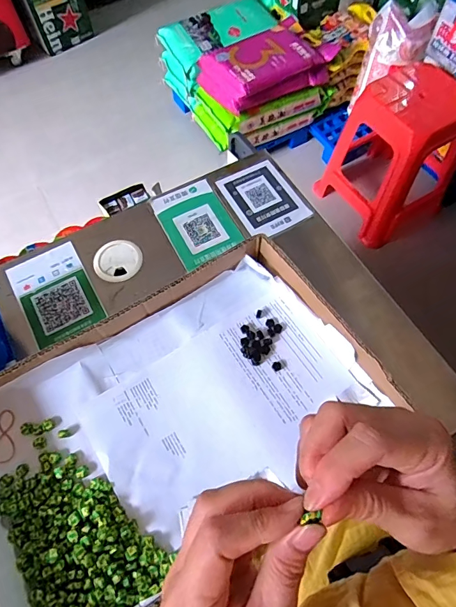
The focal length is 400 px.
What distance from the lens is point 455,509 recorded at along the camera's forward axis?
0.198 m

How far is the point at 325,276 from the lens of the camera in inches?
22.46

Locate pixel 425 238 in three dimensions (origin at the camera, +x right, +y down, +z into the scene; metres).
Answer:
(0.944, -0.314, 1.910)

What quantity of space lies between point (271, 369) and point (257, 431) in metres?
0.075

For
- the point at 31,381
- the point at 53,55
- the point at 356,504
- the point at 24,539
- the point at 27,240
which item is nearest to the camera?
the point at 356,504

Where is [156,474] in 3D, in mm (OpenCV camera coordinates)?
(-79, 188, 437)

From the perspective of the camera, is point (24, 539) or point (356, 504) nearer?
point (356, 504)

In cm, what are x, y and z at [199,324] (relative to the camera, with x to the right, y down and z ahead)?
(-3.7, 2.8, 51.4)

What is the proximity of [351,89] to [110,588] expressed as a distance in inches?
77.14

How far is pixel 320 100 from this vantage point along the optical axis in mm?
1672

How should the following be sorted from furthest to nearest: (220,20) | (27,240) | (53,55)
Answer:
(53,55) → (220,20) → (27,240)

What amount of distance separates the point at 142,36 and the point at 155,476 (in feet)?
8.039

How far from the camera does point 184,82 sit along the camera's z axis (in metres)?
1.675

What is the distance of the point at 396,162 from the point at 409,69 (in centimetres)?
35.1

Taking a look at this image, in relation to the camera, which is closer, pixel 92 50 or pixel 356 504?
pixel 356 504

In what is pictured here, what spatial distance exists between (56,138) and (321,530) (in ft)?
6.803

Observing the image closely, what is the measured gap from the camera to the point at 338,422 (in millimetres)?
201

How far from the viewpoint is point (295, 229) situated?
59.1 cm

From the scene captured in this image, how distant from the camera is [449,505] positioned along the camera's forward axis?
198 mm

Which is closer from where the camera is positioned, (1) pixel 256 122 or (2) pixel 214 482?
(2) pixel 214 482

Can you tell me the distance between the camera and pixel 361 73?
170.2 centimetres

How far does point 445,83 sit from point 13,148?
1.800 m

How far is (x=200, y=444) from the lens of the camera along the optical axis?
453 mm
